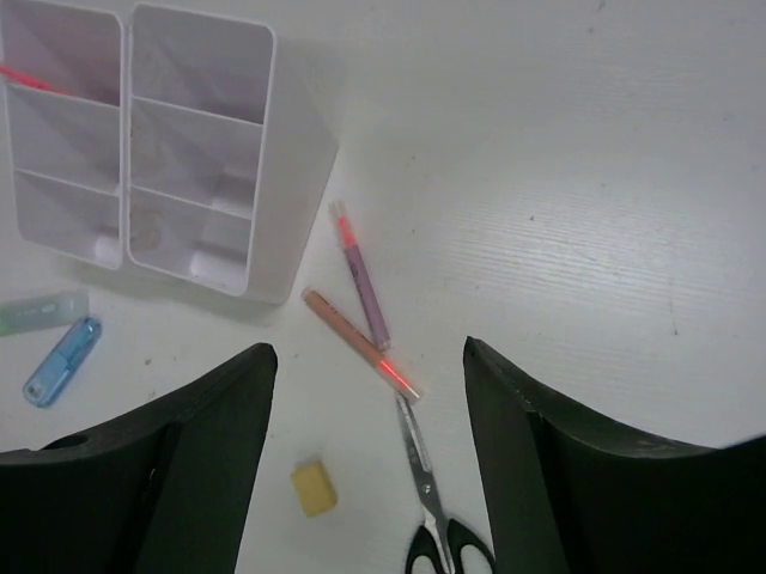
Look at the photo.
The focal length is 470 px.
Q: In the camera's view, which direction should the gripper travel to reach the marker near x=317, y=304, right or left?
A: left
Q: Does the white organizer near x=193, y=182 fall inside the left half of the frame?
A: yes
